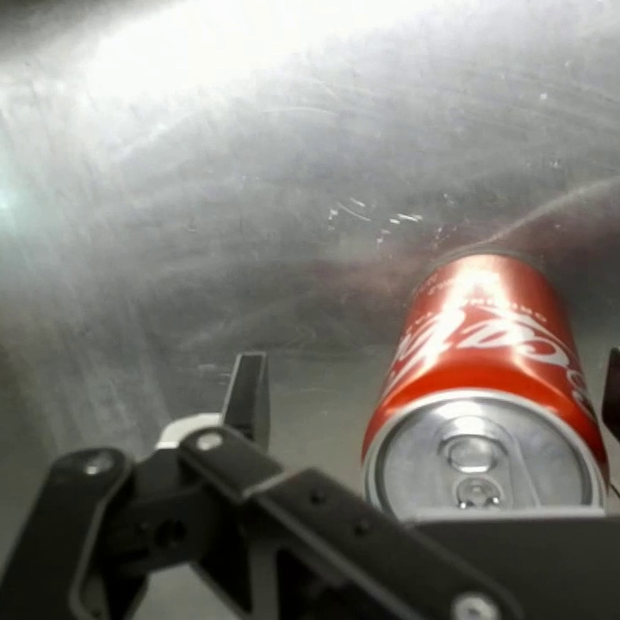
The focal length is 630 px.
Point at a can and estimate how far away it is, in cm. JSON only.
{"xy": [482, 440], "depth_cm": 13.8}
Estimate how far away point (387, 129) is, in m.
0.221
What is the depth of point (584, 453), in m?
0.134
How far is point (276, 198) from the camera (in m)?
0.240
